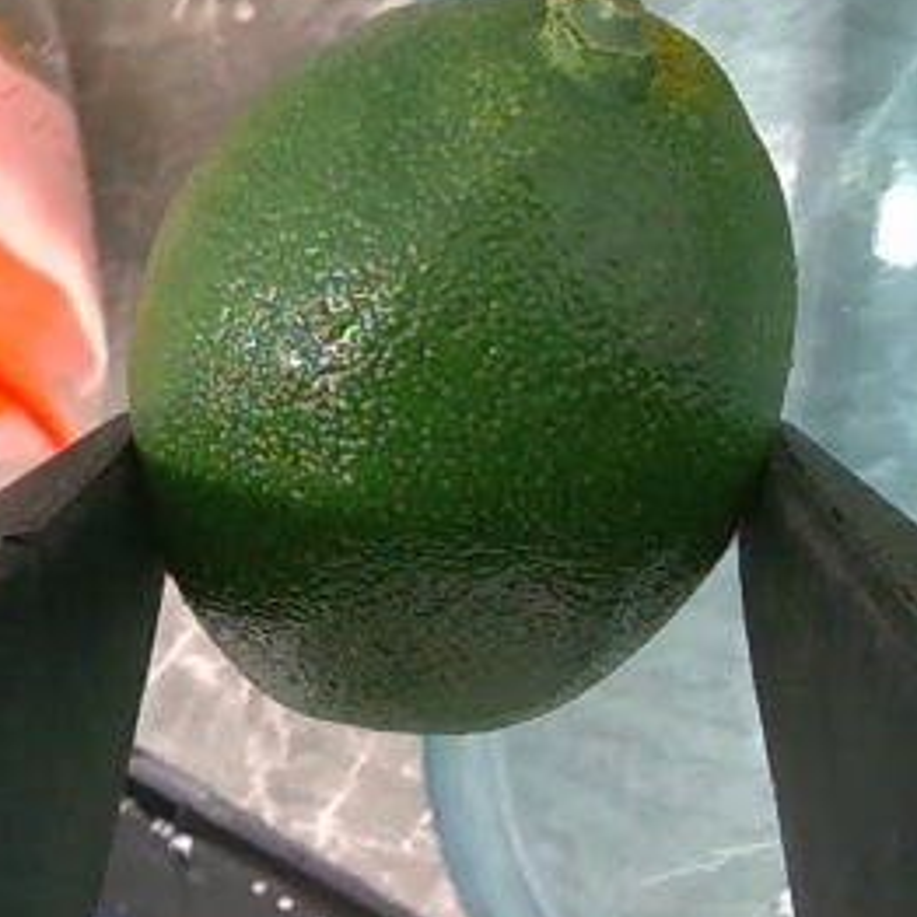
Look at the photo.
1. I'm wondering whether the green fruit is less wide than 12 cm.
Yes.
